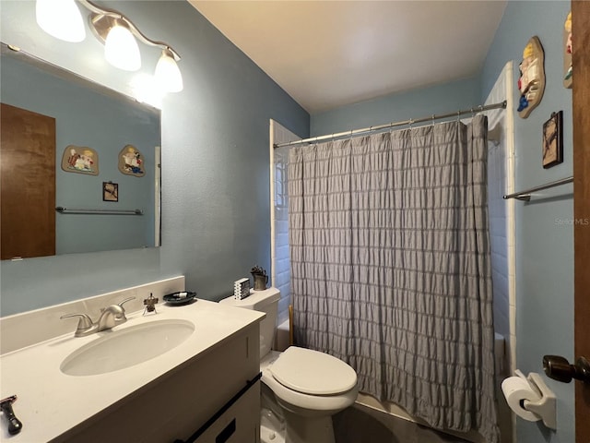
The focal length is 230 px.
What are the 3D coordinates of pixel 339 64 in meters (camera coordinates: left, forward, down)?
(-0.34, 1.77, -1.20)

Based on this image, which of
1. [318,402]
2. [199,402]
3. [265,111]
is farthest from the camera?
[265,111]

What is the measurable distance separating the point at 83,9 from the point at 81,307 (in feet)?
3.72

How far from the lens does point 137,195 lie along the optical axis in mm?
1051

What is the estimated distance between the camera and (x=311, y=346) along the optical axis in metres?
1.79

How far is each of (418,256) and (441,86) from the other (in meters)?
1.61

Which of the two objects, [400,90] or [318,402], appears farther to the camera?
[400,90]

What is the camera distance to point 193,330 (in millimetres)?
892

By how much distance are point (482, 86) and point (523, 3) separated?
0.87 metres

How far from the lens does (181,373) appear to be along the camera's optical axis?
0.66m

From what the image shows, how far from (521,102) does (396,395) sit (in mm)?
1786

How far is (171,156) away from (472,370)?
80.6 inches

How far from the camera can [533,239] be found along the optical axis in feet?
3.30

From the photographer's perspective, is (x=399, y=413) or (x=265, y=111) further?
(x=265, y=111)

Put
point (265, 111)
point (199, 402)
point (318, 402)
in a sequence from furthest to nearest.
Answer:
point (265, 111)
point (318, 402)
point (199, 402)

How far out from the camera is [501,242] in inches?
57.0

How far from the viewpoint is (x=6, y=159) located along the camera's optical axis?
710mm

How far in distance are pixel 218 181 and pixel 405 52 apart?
5.23ft

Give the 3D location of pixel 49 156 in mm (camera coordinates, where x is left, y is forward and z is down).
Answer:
(848, 797, -224)

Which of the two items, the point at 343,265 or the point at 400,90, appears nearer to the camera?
the point at 343,265

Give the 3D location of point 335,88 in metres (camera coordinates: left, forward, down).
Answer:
(-0.36, 2.09, -1.21)

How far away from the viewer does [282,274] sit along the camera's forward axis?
2041mm

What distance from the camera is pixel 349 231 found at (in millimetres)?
1634
